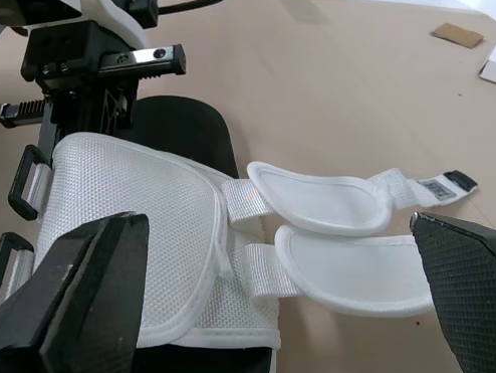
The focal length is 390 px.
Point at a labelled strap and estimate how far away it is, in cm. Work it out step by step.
Pixel: (265, 278)
Edges: (270, 245), (273, 296)
Apparent size = √((273 − 270)² + (296 − 245)²) = 51 px
Real size ≈ 2.2 cm
Depth = focal length × real size ÷ apparent size = 390 × 2.2 ÷ 51 = 16.8 cm
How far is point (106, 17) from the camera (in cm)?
19.2
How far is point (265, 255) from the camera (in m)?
0.167
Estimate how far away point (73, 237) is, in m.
0.073
